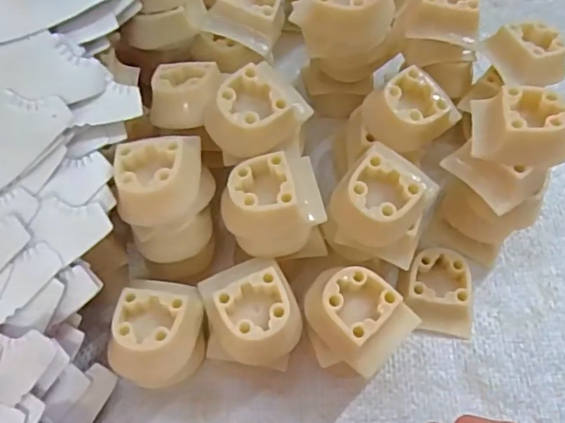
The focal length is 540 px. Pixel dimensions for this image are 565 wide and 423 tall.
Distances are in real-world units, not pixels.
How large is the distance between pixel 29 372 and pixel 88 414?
0.038m

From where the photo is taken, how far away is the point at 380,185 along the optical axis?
251 mm

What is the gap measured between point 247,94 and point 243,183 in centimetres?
4.5

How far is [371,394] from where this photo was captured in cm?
26.1

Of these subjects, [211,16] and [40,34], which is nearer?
[40,34]

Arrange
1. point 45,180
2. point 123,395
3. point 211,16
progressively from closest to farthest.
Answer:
1. point 45,180
2. point 123,395
3. point 211,16

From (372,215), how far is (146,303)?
0.108m

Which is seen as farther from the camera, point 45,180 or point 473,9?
point 473,9

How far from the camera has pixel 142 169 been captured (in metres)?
0.246

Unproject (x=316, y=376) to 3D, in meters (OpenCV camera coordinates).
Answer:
(0.017, 0.081, 0.264)

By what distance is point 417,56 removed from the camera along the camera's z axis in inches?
11.66

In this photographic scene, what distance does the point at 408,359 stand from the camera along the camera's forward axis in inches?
10.54

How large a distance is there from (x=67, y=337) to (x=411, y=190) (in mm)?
169

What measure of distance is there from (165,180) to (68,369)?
0.325 ft

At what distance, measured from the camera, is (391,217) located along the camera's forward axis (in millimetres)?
238

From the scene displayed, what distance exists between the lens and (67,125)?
23.4 cm

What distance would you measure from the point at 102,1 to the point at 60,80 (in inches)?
1.90

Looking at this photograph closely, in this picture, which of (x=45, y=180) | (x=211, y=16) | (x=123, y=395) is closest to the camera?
(x=45, y=180)

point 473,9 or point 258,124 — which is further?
point 473,9

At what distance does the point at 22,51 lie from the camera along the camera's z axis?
23.6cm

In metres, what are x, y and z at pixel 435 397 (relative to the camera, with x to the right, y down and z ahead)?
(0.074, 0.090, 0.259)

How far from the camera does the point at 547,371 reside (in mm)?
263

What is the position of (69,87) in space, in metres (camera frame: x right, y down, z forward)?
(-0.093, -0.054, 0.236)
